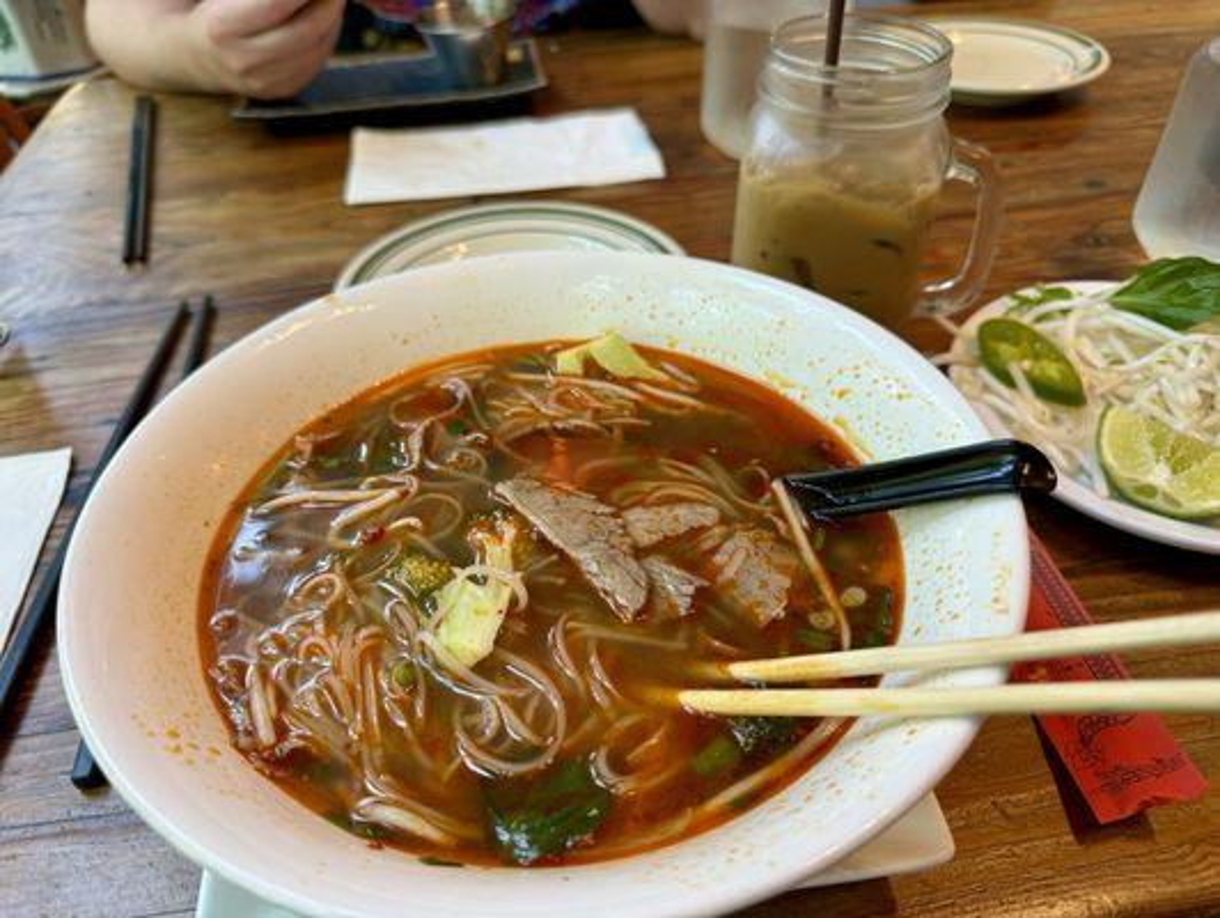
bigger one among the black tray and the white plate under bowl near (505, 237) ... black tray
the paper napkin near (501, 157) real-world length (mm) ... 182
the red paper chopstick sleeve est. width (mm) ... 35
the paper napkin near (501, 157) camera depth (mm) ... 730
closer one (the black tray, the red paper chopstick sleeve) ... red paper chopstick sleeve
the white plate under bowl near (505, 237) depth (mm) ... 638
